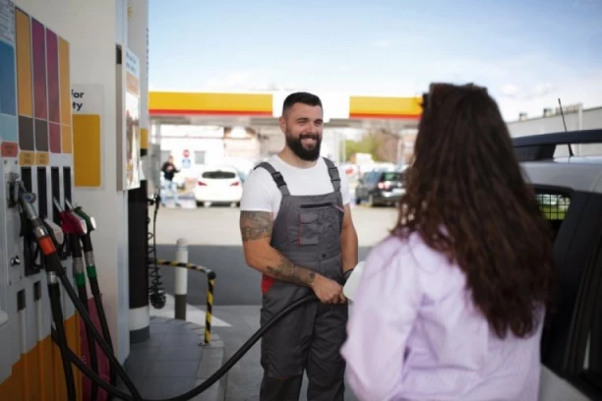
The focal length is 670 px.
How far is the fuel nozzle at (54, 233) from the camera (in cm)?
320.1
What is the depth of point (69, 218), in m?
3.549
